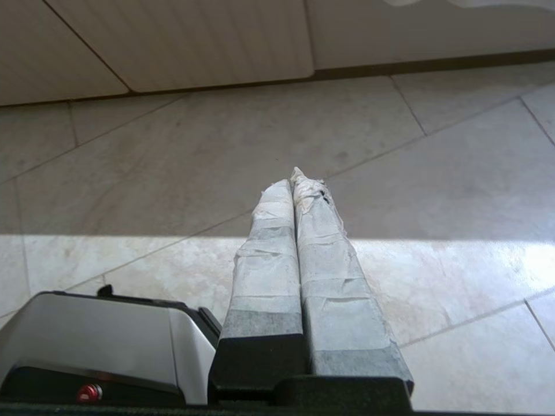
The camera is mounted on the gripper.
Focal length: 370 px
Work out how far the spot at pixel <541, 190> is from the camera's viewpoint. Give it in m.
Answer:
0.684 m
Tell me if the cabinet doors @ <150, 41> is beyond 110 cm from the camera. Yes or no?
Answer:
no
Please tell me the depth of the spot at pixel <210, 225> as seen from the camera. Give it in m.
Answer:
0.782 m
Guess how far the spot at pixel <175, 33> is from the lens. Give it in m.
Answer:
0.671 m
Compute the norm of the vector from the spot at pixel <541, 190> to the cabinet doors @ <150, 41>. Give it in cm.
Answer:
77.0 cm
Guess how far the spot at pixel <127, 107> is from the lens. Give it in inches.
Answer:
36.2 in
